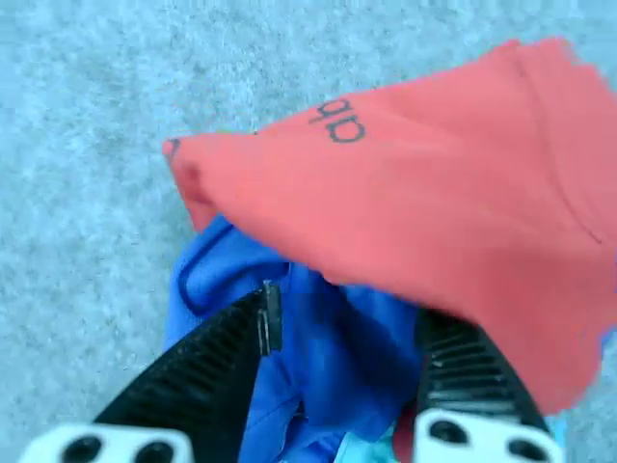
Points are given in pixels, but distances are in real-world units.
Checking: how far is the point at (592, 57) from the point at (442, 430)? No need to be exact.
Approximately 21 cm.

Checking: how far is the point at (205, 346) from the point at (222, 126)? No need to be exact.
Approximately 13 cm.

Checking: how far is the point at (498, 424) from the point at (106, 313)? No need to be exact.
Approximately 18 cm.

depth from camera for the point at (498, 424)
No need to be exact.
Approximately 8 cm.

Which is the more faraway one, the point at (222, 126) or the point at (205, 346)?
The point at (222, 126).

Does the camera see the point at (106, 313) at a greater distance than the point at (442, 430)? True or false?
True.

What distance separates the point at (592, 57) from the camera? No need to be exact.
Approximately 21 cm.

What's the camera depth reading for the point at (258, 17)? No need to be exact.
Approximately 20 cm.

